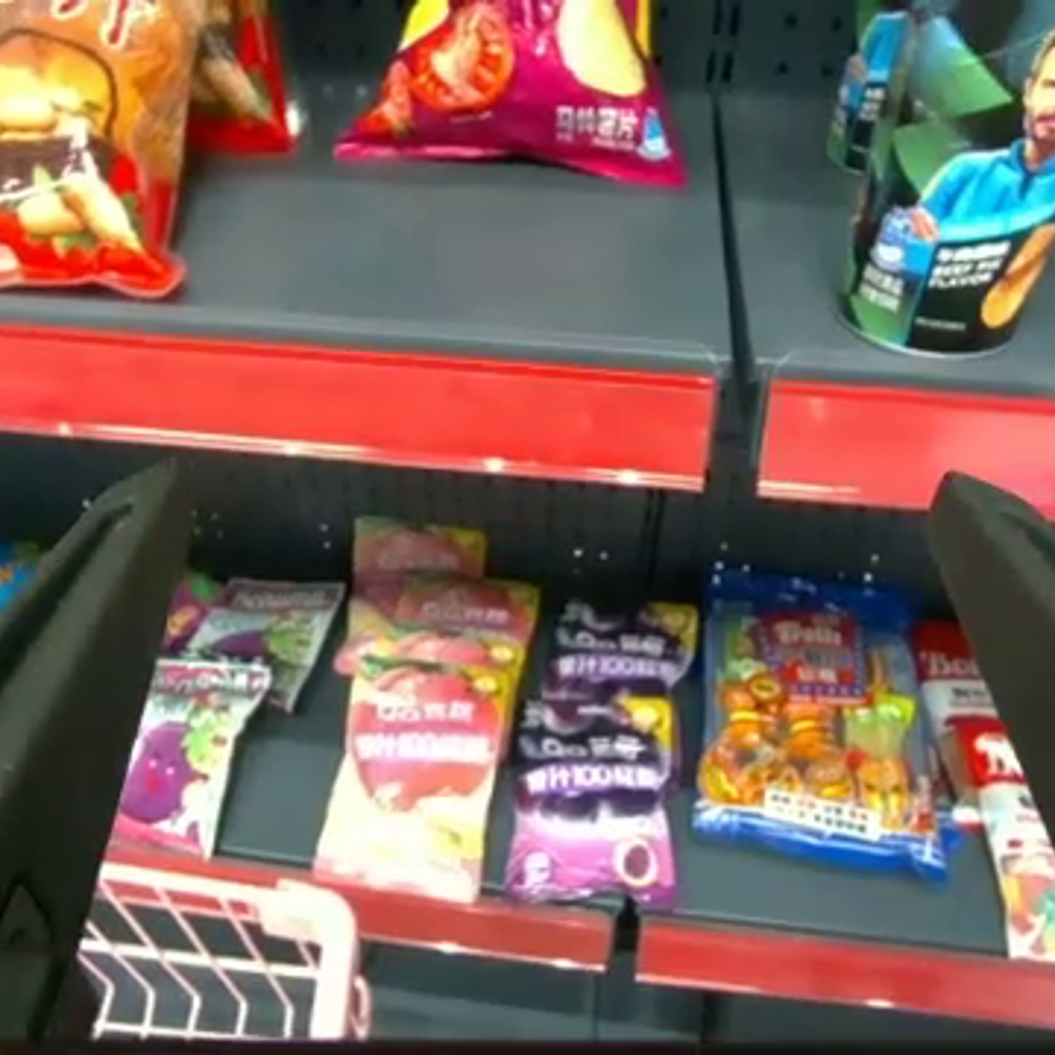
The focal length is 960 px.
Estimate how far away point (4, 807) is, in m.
0.076
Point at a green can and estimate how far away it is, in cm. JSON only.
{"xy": [1006, 71], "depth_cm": 27.0}
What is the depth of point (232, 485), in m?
0.802
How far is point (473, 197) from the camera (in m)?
0.434
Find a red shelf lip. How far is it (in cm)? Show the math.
Position in the image: (356, 405)
Opposite edges: (129, 442), (137, 336)
Apparent size = sqrt((137 - 129)**2 + (442 - 336)**2) = 106 px
Physical size ~ 3.9 cm
Distance from the camera = focal length * physical size / apparent size = 960 * 3.9 / 106 = 35.3 cm
